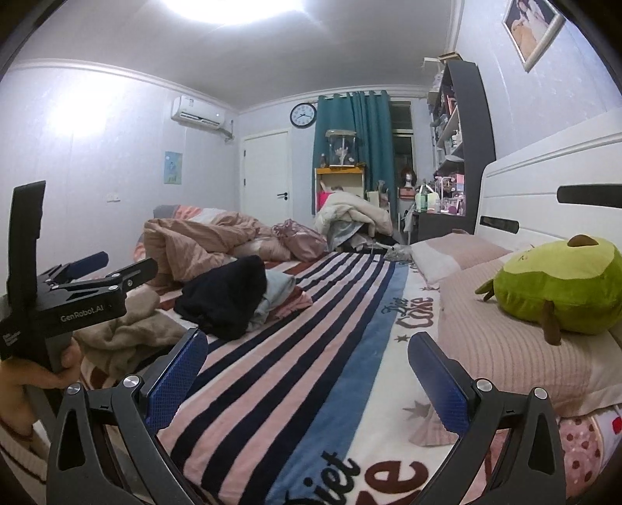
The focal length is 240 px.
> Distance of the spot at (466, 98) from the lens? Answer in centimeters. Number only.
107.5
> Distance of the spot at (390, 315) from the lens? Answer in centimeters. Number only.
63.4
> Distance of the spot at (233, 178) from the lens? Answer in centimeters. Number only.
357.0
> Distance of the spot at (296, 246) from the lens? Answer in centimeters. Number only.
126.5
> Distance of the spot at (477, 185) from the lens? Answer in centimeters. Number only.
121.5
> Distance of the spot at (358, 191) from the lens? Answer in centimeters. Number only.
292.2
